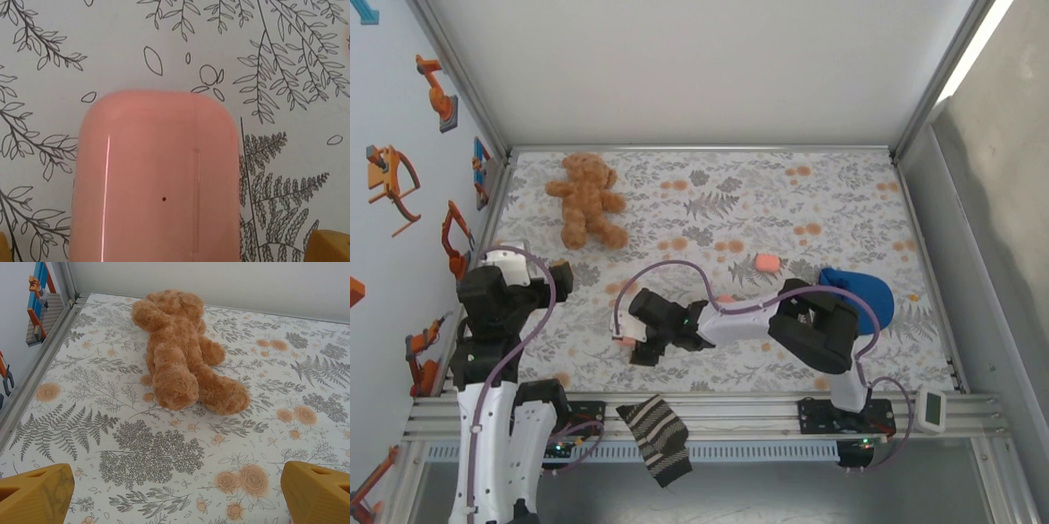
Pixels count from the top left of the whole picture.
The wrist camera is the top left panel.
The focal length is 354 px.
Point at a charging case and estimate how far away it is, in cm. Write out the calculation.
Location: (155, 207)
Edge pixels: (72, 204), (239, 204)
Apparent size = 239 - 72 = 167 px
True size ~ 4.4 cm
Depth = focal length * true size / apparent size = 354 * 4.4 / 167 = 9.3 cm
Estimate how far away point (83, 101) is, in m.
0.11
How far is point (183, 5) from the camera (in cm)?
12.2
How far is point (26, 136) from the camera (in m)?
0.10
